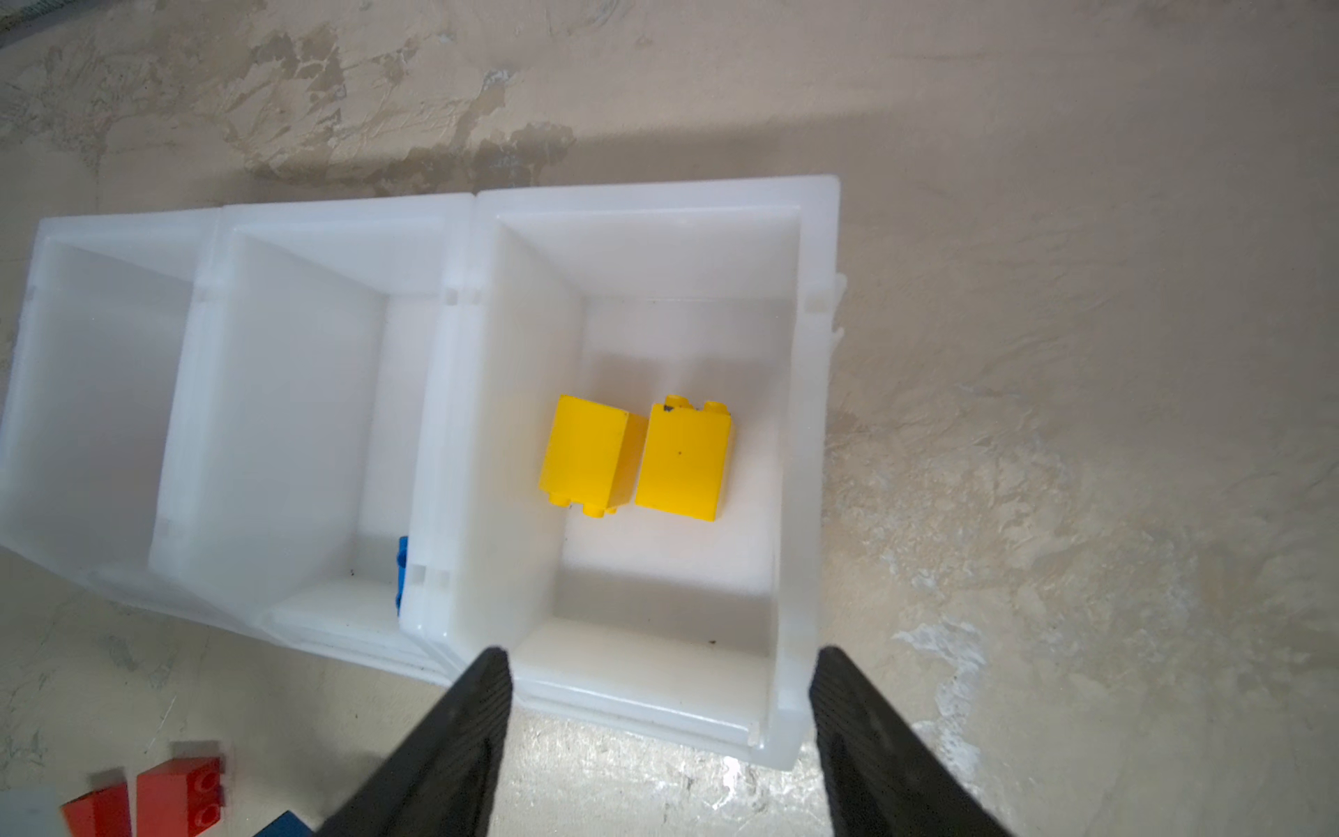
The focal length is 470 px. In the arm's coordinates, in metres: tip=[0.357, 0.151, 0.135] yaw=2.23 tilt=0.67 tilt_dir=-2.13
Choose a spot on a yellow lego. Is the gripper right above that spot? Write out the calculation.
Yellow lego: at (685, 455)
Where the gripper would land: (727, 576)
Error right in the picture ≈ -0.011 m
Error up in the picture ≈ 0.048 m
Picture right, in the arm's axes = (cos(yaw), sin(yaw)) = (cos(2.23), sin(2.23)) = (-0.612, 0.790)
Picture up, in the arm's axes = (-sin(yaw), cos(yaw)) = (-0.790, -0.612)
Move = error right × picture right + error up × picture up = -0.011 × (-0.612, 0.790) + 0.048 × (-0.790, -0.612) = (-0.031, -0.038) m
Goal = tip + move = (0.357, 0.151) + (-0.031, -0.038) = (0.326, 0.113) m
Length of the move = √((-0.031)² + (-0.038)²) = 0.049 m
Lined up (within 0.02 m)? 0.049 ≥ 0.02, so no
